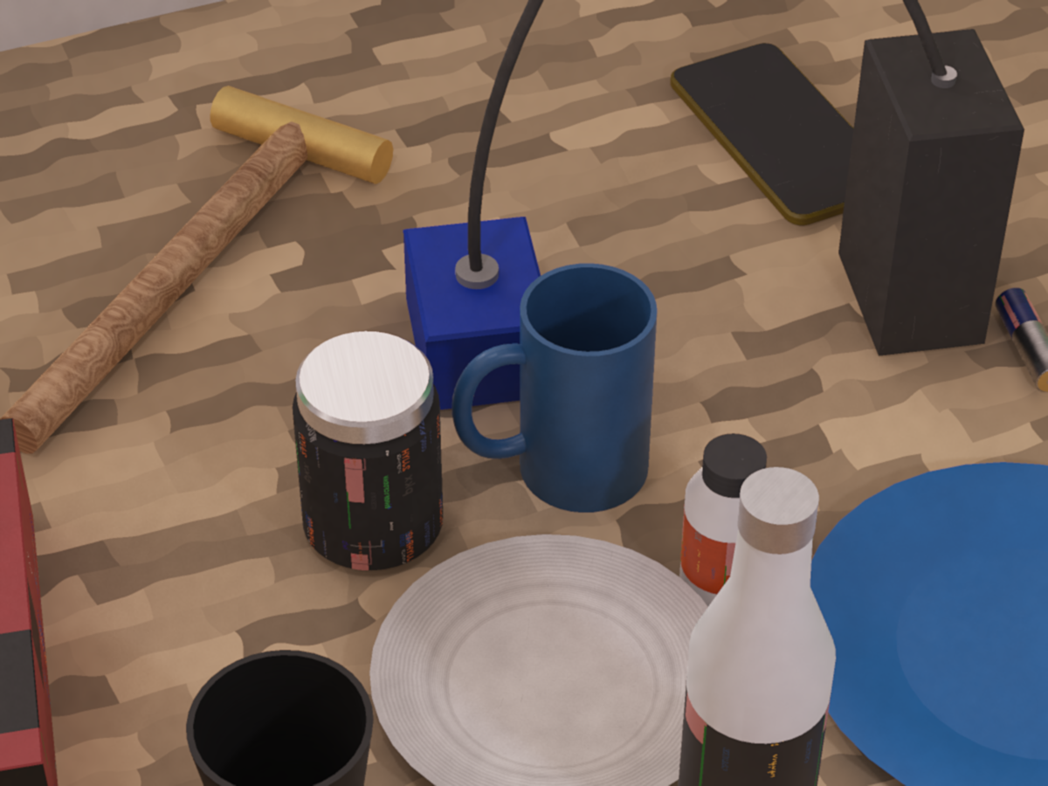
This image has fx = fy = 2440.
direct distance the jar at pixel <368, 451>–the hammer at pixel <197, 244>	255 millimetres
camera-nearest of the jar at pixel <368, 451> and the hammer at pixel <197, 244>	the jar
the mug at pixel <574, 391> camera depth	1181 millimetres
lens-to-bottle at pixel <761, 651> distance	967 millimetres
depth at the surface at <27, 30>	1515 millimetres
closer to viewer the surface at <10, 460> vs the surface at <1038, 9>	the surface at <10, 460>
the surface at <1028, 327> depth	1314 millimetres
